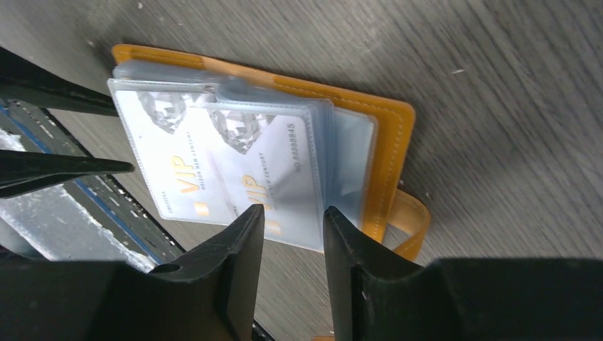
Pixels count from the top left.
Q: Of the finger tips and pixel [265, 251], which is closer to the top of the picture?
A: The finger tips are nearer the top of the picture than pixel [265, 251].
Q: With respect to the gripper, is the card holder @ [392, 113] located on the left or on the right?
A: For the card holder @ [392, 113], it's right.
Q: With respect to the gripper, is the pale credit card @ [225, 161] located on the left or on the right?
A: For the pale credit card @ [225, 161], it's left.
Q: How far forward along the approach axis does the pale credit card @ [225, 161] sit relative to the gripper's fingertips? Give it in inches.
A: Approx. 0.7 in.
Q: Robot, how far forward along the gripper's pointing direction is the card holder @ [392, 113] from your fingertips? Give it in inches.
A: About 0.4 in.
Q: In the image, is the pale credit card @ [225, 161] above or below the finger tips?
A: The pale credit card @ [225, 161] appears above the finger tips in the image.
